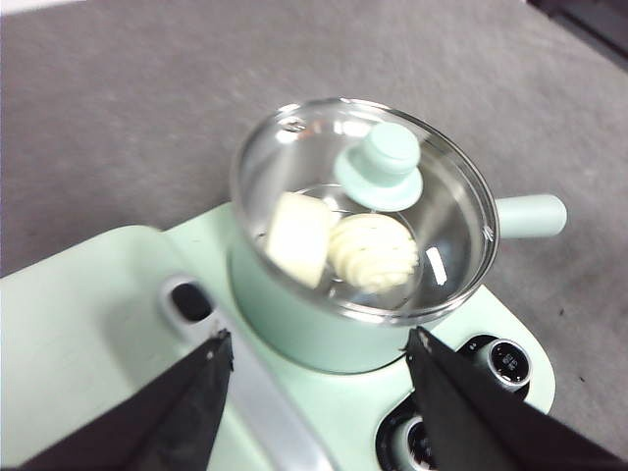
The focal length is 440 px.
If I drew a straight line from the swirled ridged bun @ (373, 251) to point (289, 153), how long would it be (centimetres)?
8.1 centimetres
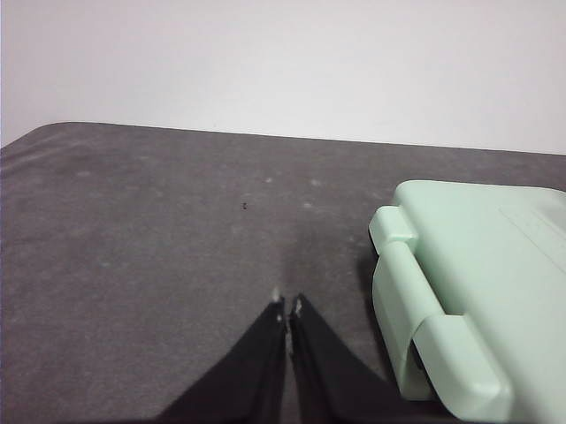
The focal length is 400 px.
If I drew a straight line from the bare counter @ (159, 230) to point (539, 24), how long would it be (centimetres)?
66.5 centimetres
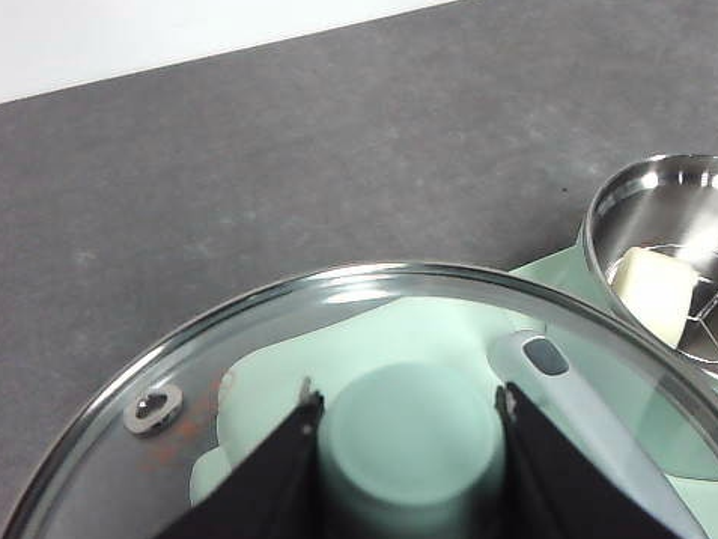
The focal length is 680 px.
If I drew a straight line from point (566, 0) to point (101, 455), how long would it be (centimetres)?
73.0 centimetres
